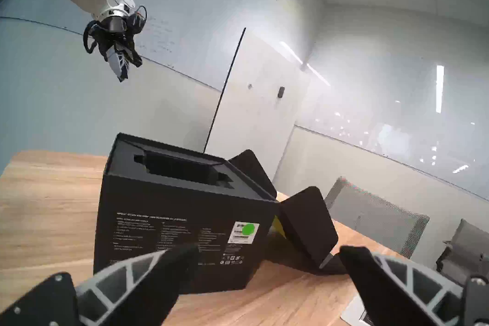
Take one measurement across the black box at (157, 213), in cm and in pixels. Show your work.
Actual size ≈ 20.8 cm
Opposite edges: (99, 201), (266, 238)
Size in the image = sqrt((266 - 99)^2 + (238 - 201)^2) = 171 px
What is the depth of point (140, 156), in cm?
31.8
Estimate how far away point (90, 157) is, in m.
0.609
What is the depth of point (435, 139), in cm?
213.2
